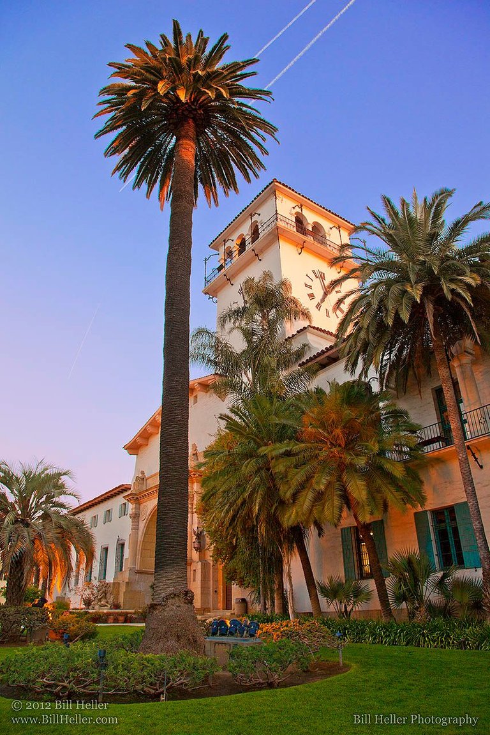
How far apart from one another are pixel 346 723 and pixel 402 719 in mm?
827

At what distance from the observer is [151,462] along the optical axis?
141 feet

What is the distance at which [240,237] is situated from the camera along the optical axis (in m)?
43.2

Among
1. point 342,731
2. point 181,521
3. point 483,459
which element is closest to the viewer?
point 342,731

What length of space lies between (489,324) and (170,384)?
11465 millimetres

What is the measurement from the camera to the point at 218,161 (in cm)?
1919

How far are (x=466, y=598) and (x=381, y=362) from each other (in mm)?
8071

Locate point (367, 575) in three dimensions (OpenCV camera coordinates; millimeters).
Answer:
(5008, 8481, 21875)

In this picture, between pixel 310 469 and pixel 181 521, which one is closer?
pixel 181 521

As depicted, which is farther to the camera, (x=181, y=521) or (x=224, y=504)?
(x=224, y=504)

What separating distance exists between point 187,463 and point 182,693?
5.12m

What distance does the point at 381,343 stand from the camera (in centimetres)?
1909

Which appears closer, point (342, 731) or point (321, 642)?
point (342, 731)

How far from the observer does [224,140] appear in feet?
61.3

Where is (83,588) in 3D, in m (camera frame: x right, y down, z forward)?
(-12.94, 17.73, 43.09)

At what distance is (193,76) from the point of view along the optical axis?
15.9 meters

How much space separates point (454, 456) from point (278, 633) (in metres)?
9.13

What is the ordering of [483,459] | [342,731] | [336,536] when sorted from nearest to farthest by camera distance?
[342,731] < [483,459] < [336,536]

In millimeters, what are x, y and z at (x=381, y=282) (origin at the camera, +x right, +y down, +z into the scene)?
(4743, -2941, 18594)

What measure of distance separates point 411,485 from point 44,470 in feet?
49.3

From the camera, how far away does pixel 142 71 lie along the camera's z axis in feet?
52.2

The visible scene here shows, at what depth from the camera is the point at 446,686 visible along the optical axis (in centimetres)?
940

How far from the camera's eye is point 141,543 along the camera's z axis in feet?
129
